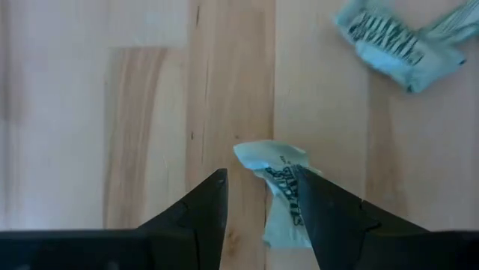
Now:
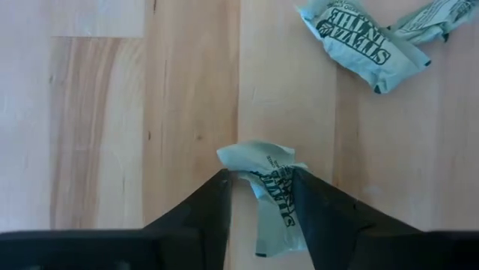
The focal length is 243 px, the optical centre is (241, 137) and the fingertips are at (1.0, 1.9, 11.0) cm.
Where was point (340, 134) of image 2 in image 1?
[372, 133]
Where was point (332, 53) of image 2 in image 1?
[364, 56]
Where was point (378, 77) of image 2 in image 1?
[411, 77]
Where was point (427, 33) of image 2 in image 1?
[462, 33]
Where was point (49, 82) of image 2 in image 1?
[104, 88]
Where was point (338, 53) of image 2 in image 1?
[370, 56]
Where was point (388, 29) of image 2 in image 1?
[420, 31]
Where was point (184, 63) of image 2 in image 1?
[224, 68]
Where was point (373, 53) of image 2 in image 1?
[405, 54]
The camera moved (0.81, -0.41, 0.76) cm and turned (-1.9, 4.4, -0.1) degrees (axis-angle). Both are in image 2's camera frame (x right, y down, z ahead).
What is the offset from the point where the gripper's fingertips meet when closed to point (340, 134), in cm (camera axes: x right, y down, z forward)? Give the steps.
Same point in image 1: (372, 133)
Lens distortion: small
Without the rotation = (372, 133) rotated by (1.9, -4.4, 0.1) degrees = (349, 125)
Disparity in x = 349 - 340 = 9 px, too small to triangulate
Depth by eye ≈ 10.9 cm
Right of the camera = (x - centre x) · depth / focal length = (340 - 241) · 10.9 / 243 = 4.4 cm
Down from the camera = (y - centre y) · depth / focal length = (134 - 137) · 10.9 / 243 = -0.1 cm
Offset = (right, down, depth) - fingertips = (4.4, -0.1, 10.9) - (1.0, 1.9, 11.0) = (3.4, -2.0, -0.1) cm
Between the fingers? no
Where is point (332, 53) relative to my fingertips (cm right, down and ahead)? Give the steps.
Same point in image 1: (364, 56)
Lens distortion: small
Without the rotation = (364, 56) rotated by (1.9, -4.4, 0.1) degrees = (343, 50)
Disparity in x = 343 - 332 = 11 px
Pixels from centre = 343 - 241 = 102 px
Depth = (focal length · move right - pixels from centre · move ahead) / disparity = (243 · 0.81 - 102 · 0.76) / 11 = (196.83 - 77.52) / 11 = 119.31 / 11 = 10.8 cm
Right of the camera = (x - centre x) · depth / focal length = (332 - 241) · 10.8 / 243 = 4.0 cm
Down from the camera = (y - centre y) · depth / focal length = (53 - 137) · 10.8 / 243 = -3.7 cm
Offset = (right, down, depth) - fingertips = (4.0, -3.7, 10.8) - (1.0, 1.9, 11.0) = (3.0, -5.6, -0.2) cm
Between the fingers? no
